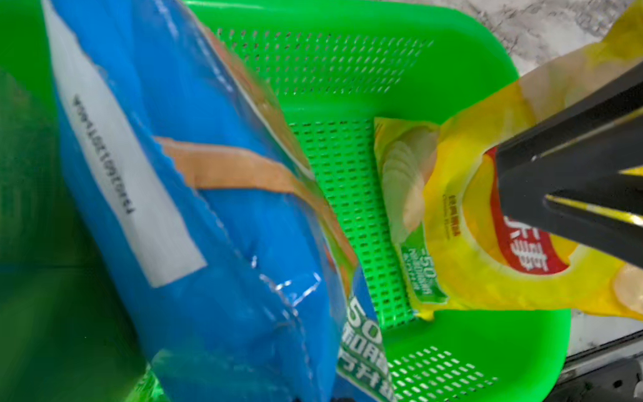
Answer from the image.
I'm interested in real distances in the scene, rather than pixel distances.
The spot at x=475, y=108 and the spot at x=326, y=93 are 123 mm apart.
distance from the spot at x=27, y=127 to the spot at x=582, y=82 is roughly 237 mm
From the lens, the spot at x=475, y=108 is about 261 mm away.
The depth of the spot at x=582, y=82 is 206 mm.
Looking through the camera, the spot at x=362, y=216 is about 358 mm away.
